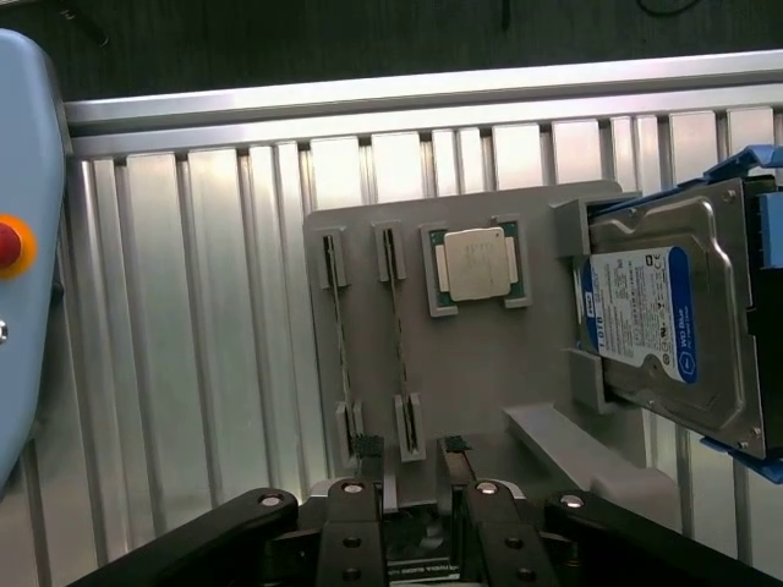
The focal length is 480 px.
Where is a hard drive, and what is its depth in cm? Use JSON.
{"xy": [678, 290], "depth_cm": 20.3}
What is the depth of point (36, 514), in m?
0.318
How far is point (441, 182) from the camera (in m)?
0.317
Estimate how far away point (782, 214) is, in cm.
15.9
